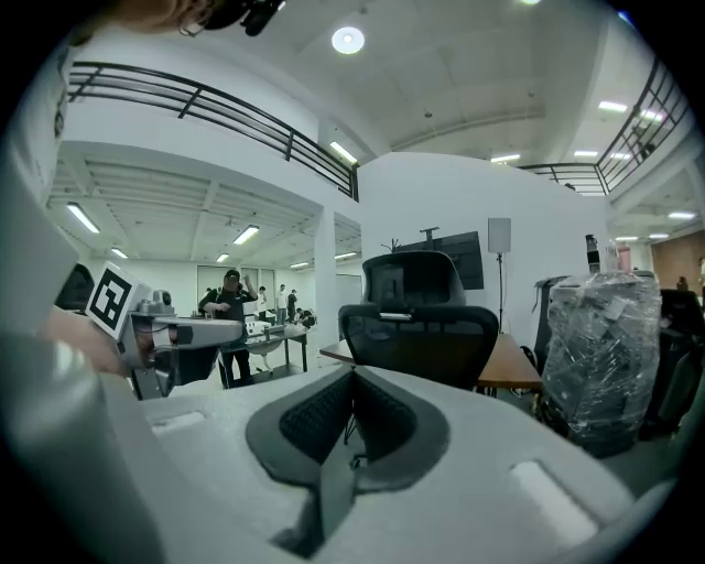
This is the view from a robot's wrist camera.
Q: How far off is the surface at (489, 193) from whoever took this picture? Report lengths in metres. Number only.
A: 1.72
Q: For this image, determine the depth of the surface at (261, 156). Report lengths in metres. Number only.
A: 1.50
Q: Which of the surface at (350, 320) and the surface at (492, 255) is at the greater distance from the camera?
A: surface at (492, 255)
